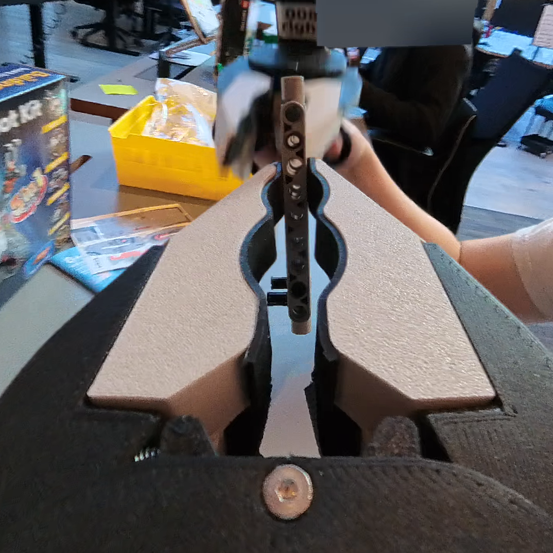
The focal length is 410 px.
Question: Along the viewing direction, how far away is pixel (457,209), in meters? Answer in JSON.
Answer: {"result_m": 1.382}

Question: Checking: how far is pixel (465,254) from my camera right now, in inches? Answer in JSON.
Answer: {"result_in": 19.7}

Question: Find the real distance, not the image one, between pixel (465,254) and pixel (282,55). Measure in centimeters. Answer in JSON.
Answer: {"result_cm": 34.4}

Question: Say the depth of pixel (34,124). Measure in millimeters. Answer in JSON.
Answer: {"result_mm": 416}

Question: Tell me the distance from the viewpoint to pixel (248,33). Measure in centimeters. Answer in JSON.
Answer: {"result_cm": 116.1}

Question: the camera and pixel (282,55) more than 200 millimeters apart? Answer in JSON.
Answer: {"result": true}

